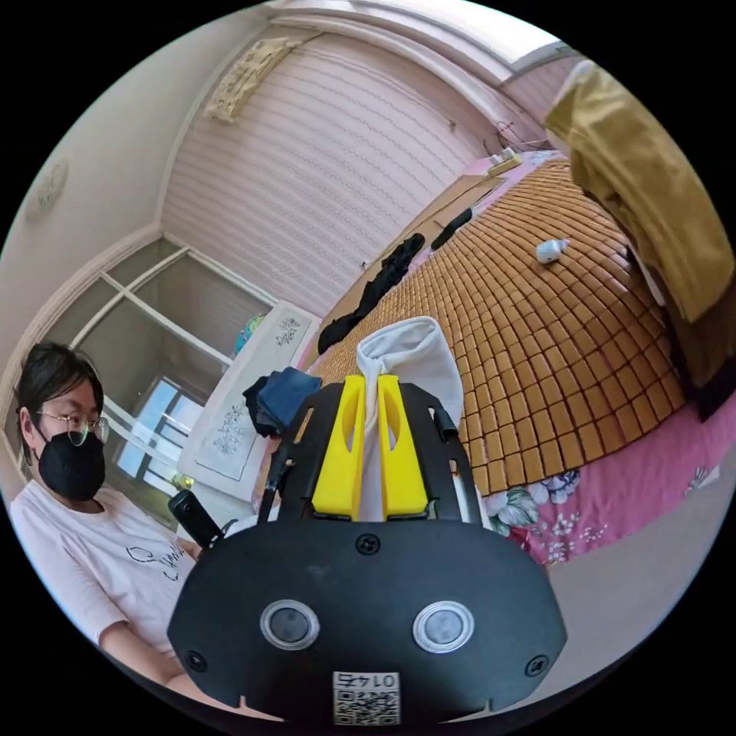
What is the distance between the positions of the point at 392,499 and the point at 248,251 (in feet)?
8.31

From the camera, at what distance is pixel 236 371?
159.9cm

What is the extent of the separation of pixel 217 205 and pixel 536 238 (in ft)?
8.36

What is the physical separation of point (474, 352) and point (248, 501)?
1.60 meters

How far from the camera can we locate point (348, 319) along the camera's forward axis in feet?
3.98

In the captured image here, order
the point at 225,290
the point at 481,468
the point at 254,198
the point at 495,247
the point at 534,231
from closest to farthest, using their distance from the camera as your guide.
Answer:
the point at 481,468 → the point at 534,231 → the point at 495,247 → the point at 254,198 → the point at 225,290

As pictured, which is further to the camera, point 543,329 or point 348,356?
point 348,356

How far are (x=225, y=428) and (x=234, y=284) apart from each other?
1.61m

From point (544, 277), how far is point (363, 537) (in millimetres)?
479

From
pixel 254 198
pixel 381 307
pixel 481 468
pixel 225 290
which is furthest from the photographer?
pixel 225 290

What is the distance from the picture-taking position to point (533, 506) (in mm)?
181

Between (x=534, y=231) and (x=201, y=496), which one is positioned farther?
(x=201, y=496)

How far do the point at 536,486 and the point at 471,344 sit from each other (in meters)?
0.28

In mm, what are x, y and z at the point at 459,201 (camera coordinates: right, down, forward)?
(479, -929, 876)

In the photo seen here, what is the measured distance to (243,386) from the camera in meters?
1.57

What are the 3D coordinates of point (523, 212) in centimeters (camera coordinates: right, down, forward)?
(44.4, -46.9, 42.2)

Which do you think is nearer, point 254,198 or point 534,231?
point 534,231

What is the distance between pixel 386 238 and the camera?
1.71 meters

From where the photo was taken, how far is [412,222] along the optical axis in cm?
146.1

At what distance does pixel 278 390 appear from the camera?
3.477ft

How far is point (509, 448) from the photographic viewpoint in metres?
0.25

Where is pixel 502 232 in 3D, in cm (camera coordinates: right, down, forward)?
(37.9, -40.6, 47.0)

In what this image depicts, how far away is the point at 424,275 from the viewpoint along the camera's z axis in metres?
0.76
